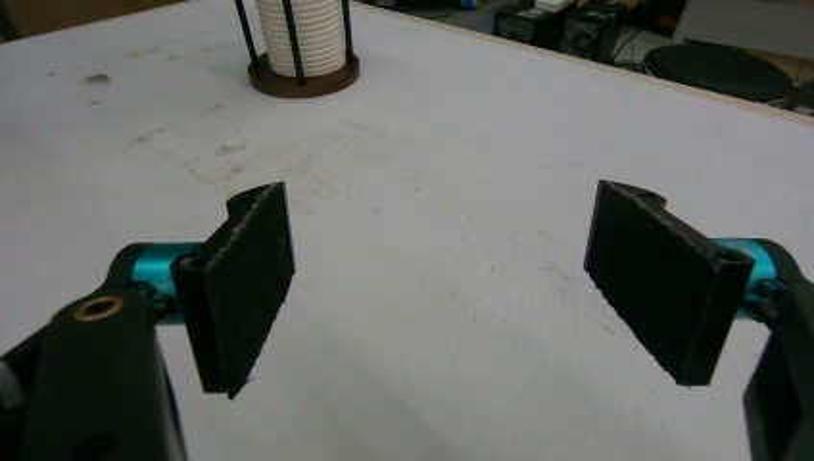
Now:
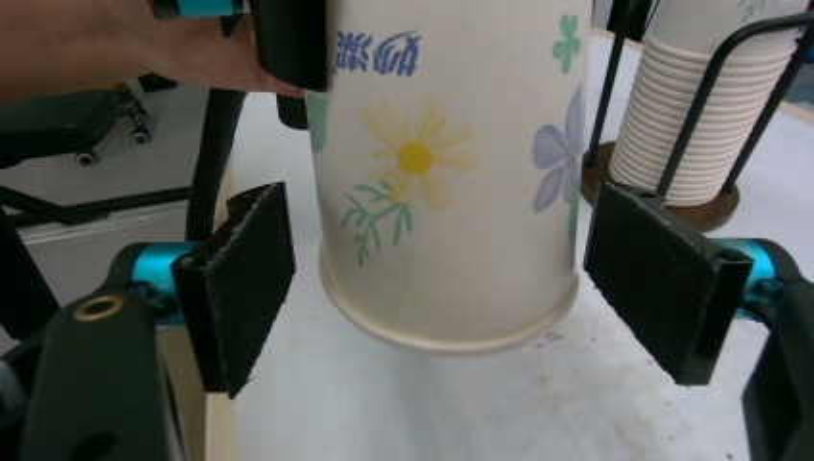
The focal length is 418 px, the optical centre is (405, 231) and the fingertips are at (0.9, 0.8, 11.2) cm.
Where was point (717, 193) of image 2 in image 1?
[343, 60]
